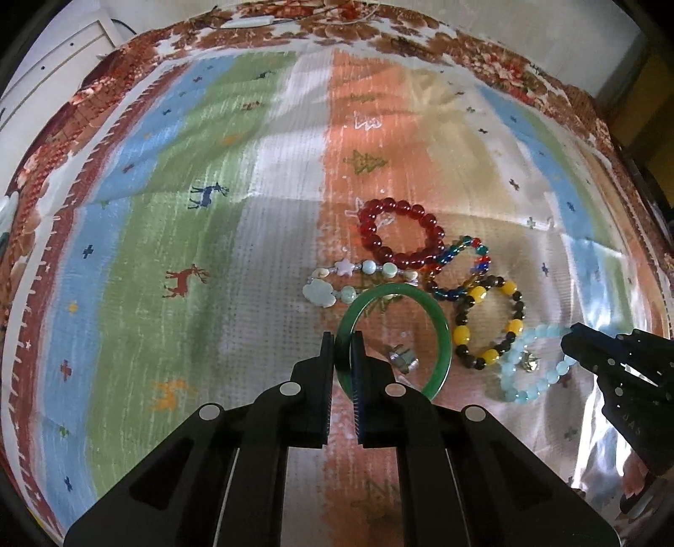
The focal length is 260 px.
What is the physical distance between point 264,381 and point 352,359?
0.250 feet

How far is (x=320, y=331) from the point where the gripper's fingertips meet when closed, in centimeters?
3.7

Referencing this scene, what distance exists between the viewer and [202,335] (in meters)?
0.15

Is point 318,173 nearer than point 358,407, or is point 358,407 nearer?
point 358,407

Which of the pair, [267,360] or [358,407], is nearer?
[358,407]

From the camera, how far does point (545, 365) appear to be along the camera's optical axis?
174 millimetres

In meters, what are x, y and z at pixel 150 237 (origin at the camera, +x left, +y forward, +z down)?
(0.162, 0.174, -0.035)

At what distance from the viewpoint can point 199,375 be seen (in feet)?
0.46

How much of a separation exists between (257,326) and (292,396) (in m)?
0.09

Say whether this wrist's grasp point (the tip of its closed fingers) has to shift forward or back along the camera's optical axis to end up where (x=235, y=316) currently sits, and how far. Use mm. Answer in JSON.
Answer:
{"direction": "forward", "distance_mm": 30}

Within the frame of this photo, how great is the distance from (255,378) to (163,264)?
0.11 m

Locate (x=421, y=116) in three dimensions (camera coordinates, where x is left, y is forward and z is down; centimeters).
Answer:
(-10.8, 29.0, -22.0)

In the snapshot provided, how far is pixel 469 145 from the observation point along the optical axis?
0.905 feet

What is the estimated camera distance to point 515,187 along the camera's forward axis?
254 mm

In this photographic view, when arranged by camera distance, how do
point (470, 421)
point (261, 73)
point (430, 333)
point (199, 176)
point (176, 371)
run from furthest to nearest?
point (261, 73), point (199, 176), point (430, 333), point (176, 371), point (470, 421)

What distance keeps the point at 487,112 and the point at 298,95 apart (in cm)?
32.1

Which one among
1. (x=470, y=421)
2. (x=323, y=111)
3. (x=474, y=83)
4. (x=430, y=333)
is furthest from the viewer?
(x=474, y=83)

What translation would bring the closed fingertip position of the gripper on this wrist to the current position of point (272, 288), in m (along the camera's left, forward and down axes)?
(0.047, 0.042, -0.028)

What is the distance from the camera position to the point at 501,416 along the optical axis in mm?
153

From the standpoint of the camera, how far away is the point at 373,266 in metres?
0.19

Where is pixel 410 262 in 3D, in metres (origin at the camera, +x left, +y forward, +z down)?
(-0.053, 0.194, -0.012)

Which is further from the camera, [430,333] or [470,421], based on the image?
[430,333]

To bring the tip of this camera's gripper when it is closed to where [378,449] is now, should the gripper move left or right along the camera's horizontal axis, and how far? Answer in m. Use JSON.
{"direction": "right", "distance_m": 0.024}

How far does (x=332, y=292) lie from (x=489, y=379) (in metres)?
0.14

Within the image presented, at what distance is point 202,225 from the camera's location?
0.605 feet

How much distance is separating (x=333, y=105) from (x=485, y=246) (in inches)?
9.58

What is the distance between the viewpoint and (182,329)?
15.1cm
